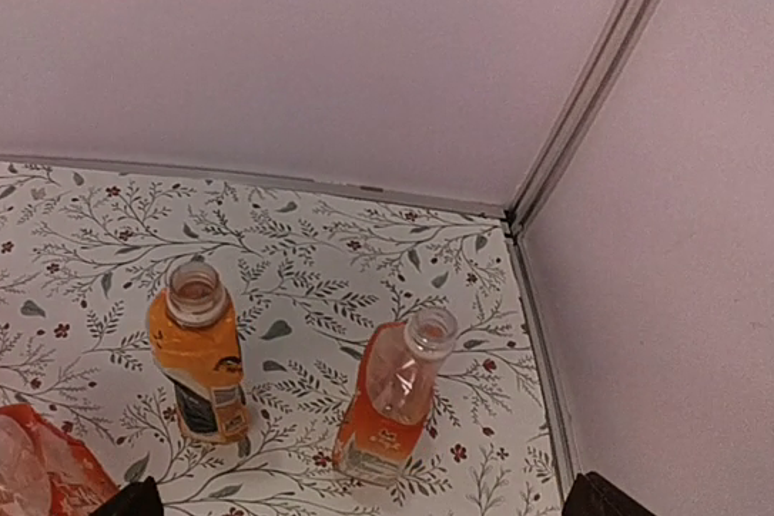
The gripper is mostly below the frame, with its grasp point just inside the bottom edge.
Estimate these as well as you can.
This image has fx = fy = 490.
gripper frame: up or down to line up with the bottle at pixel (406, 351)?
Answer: down
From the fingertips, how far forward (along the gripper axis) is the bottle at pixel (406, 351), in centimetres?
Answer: 17.8 centimetres
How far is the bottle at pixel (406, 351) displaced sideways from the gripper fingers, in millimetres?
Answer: right 30 millimetres
